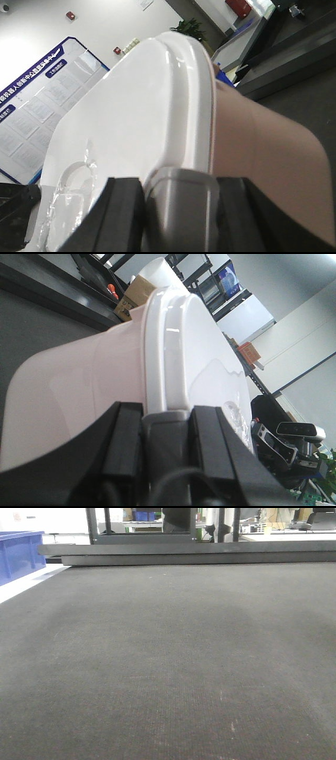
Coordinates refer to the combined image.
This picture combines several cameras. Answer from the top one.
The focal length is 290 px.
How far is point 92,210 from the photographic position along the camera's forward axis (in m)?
0.089

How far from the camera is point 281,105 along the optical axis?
0.846m

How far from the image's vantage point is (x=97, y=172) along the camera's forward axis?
0.579 feet

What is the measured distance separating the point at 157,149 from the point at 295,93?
79.8cm

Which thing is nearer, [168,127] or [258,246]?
[258,246]

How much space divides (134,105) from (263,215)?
103 mm

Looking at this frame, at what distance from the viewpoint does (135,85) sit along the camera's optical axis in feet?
0.582

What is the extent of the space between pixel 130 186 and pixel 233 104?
0.258 feet

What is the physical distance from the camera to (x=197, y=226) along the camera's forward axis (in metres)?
0.096

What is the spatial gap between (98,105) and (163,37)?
7.4cm

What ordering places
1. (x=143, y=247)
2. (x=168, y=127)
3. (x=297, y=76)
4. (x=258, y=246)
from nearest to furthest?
(x=258, y=246), (x=143, y=247), (x=168, y=127), (x=297, y=76)

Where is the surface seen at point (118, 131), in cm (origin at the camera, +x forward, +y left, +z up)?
(17.2, 2.8, -0.3)

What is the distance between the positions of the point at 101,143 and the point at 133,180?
90 mm

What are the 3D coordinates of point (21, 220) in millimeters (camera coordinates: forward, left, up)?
(336, 161, -104)

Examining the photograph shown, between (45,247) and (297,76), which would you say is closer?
(45,247)

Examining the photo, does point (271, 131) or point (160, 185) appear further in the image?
point (271, 131)

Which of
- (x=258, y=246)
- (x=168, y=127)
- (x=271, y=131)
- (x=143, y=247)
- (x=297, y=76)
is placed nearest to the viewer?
(x=258, y=246)

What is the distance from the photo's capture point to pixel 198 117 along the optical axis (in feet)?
0.447

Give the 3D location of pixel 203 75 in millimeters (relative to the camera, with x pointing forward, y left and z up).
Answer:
(149, -18, 26)

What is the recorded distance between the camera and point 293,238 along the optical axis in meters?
0.072

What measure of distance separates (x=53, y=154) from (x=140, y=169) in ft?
0.612

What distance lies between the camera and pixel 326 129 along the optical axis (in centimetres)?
64.3

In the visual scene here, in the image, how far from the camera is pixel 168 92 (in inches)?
5.54
